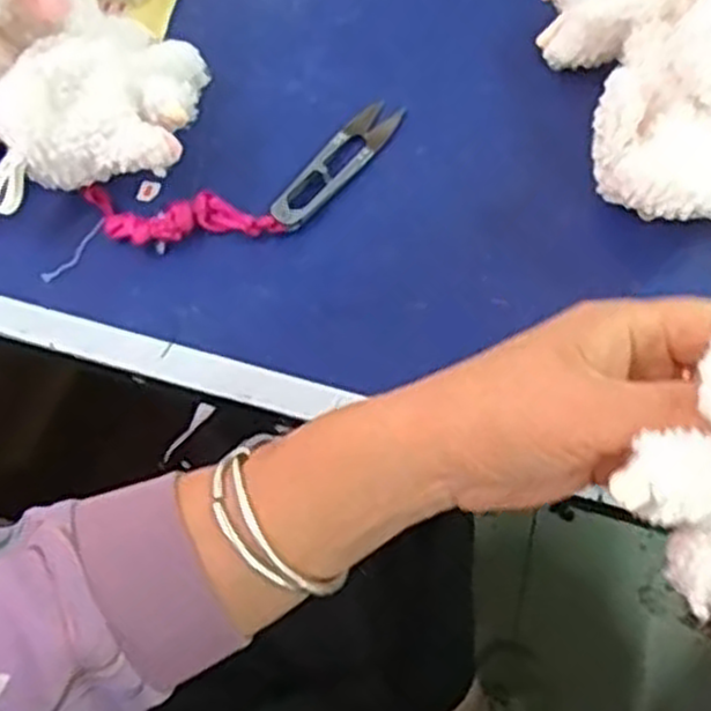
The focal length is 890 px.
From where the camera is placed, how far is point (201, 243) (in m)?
0.47

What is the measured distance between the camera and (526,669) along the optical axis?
2.815 ft

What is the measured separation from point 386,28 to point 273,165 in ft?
0.42

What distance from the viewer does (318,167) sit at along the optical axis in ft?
1.57

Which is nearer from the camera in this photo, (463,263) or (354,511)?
(354,511)

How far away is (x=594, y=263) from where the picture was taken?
0.45 meters

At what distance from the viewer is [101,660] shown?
334 millimetres

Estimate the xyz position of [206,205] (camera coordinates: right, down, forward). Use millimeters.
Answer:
(-78, -79, 465)

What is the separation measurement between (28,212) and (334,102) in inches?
6.95

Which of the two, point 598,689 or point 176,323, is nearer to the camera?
point 176,323

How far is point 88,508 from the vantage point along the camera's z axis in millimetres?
365

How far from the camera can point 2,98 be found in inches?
17.45

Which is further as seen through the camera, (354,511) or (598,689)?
(598,689)

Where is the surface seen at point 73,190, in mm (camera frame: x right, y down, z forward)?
(-146, -86, 463)

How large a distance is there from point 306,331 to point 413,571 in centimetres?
24.6

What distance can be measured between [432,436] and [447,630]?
14.56 inches

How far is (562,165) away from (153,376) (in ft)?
0.80

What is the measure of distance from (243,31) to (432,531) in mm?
360

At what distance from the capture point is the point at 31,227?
0.46 m

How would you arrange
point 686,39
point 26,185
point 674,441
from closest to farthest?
point 674,441, point 686,39, point 26,185

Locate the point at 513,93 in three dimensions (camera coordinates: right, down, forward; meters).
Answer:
(0.092, -0.152, 0.501)

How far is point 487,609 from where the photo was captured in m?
0.90

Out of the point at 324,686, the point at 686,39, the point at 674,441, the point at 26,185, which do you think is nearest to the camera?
the point at 674,441
